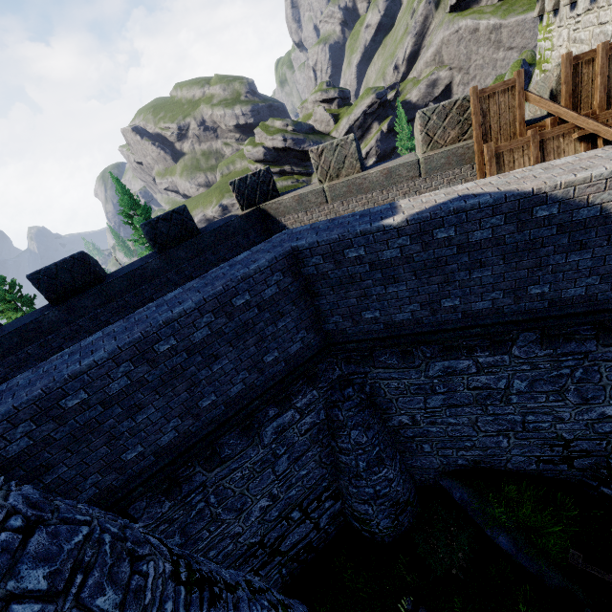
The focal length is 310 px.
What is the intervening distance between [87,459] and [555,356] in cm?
965

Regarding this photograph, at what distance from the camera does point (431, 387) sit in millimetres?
8258

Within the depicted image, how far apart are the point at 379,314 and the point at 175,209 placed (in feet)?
20.8

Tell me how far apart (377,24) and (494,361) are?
10102 cm

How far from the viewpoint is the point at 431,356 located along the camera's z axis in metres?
7.62

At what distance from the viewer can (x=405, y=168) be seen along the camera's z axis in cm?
843

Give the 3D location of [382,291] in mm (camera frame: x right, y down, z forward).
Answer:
(1563, -301, 6215)

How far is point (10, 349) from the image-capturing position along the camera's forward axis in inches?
291

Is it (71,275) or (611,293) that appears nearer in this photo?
(611,293)

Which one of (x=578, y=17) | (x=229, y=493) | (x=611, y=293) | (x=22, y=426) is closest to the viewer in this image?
(x=22, y=426)

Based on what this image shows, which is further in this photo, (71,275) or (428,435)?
(428,435)

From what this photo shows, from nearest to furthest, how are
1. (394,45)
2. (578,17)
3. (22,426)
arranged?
(22,426) < (578,17) < (394,45)

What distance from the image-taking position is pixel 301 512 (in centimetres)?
960

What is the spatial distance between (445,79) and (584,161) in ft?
229

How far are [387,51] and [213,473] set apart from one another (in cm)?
9464

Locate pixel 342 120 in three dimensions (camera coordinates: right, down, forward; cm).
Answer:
(695, -3492, 5775)

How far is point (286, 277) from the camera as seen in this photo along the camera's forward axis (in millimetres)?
6129

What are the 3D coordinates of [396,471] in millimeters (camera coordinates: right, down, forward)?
(2817, 5172, 9539)

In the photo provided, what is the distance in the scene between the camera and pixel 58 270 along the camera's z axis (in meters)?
7.64

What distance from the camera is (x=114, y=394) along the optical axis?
505cm

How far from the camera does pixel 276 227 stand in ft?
33.2

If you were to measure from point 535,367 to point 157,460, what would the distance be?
853 cm
